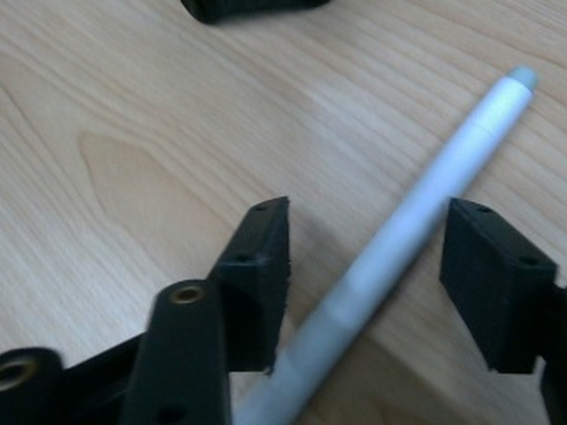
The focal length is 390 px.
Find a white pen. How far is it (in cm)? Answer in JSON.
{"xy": [270, 406], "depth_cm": 9.2}
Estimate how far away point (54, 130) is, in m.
0.131
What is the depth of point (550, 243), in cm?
11.1
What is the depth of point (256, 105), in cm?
13.2
